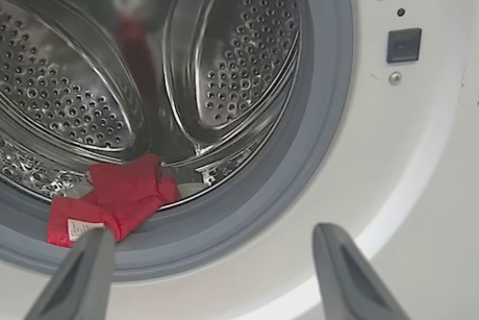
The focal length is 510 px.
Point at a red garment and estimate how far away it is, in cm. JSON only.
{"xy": [132, 188], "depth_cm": 37.5}
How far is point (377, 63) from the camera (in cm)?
31.4
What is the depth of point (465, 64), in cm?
30.3
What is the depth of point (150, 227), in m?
0.392
